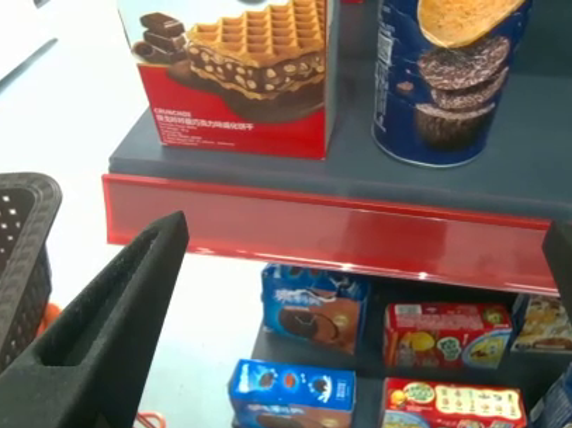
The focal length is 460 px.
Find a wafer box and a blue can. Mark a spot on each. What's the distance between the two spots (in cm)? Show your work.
Wafer box: at (234, 56), depth ≈ 20.8 cm
Blue can: at (449, 41), depth ≈ 19.5 cm
Difference across the image ≈ 9.4 cm
Depth difference = 20.8 − 19.5 = 1.3 cm
Total distance = √(difference across the image² + depth difference²) = √(9.4² + 1.3²) = 9.5 cm
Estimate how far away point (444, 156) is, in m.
0.240
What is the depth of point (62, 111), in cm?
173.3
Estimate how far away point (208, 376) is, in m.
1.125
